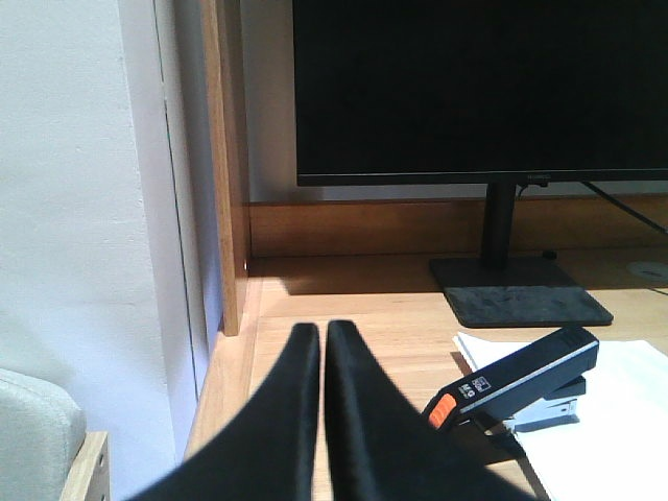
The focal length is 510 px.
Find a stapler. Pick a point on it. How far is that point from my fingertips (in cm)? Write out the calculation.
Where the fingertips would meet: pixel (322, 356), depth ≈ 12.0 cm
Stapler: pixel (525, 391), depth ≈ 38.3 cm
Ahead = object depth − fingertip depth = 38.3 − 12.0 = 26.3 cm
Right of the fingertips ≈ 15.1 cm
Down from the fingertips ≈ 9.1 cm
Distance = √(ahead² + right² + down²) = √(26.3² + 15.1² + 9.1²) = 31.7 cm
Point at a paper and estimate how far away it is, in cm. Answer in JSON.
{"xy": [606, 456], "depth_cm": 37.0}
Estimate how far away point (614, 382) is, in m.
0.452
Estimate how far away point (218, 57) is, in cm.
45.8
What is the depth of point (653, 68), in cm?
54.6
